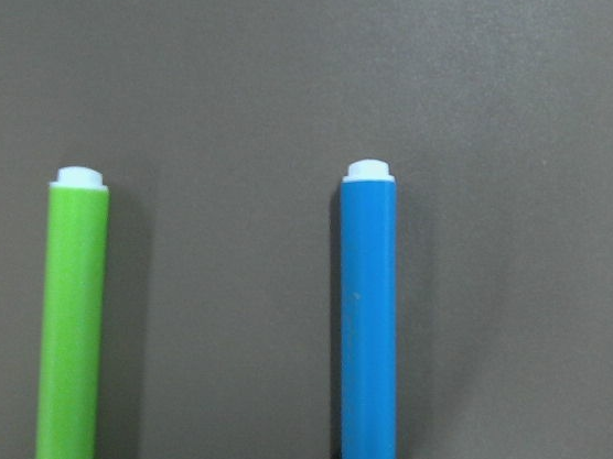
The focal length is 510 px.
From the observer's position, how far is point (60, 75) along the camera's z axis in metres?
0.15

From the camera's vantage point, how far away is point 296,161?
15.4cm

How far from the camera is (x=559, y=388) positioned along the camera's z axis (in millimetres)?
153

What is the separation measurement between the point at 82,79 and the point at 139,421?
104 millimetres

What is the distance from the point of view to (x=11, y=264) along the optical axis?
0.509 ft

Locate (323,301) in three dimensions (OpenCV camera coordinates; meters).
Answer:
(0.005, 0.022, 0.154)

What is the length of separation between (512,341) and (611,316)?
3.2 centimetres

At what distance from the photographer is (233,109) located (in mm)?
154

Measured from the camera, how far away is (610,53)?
6.02 inches

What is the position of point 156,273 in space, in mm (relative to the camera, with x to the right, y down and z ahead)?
(-45, 13, 155)

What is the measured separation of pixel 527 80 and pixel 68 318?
150 mm

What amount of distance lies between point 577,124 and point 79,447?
0.17 metres

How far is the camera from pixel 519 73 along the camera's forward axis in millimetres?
153

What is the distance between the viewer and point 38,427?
155 millimetres

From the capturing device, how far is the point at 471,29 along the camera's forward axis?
0.15 metres

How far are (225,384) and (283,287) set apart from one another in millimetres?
34

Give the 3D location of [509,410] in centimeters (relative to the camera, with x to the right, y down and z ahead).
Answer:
(6.2, 5.5, 15.3)

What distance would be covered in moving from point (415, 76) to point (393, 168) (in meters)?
0.03
